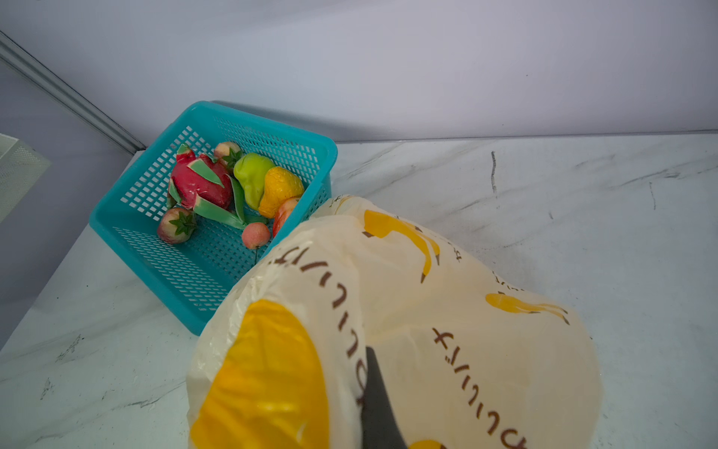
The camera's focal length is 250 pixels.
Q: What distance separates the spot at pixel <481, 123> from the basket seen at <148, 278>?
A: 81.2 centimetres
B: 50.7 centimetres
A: B
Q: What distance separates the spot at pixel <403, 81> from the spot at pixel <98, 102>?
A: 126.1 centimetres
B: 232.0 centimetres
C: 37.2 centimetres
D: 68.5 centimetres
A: D
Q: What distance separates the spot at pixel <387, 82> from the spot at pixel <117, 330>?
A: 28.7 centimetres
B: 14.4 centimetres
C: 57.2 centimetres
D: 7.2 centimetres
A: C
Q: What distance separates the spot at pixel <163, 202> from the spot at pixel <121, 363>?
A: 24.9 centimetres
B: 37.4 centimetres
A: A
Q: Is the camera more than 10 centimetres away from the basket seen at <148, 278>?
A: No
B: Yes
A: B
